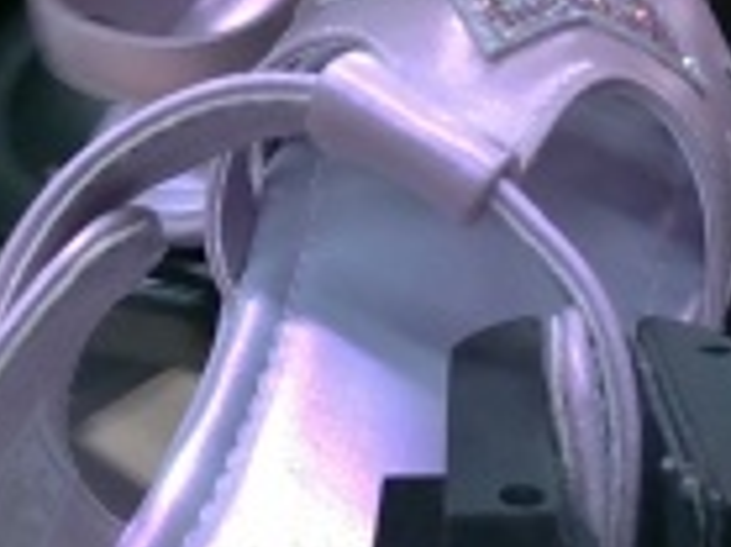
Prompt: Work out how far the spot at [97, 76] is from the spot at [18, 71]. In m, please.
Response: Around 0.097 metres.

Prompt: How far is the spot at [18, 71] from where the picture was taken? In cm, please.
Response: Its depth is about 31.0 centimetres.

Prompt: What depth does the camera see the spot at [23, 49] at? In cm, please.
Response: 31.4 centimetres, roughly.

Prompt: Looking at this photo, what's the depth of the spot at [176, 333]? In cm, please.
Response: Estimated at 24.2 centimetres.

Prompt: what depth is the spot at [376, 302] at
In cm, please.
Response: 13.5 centimetres or so.

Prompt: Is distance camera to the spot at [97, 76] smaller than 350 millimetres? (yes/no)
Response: yes

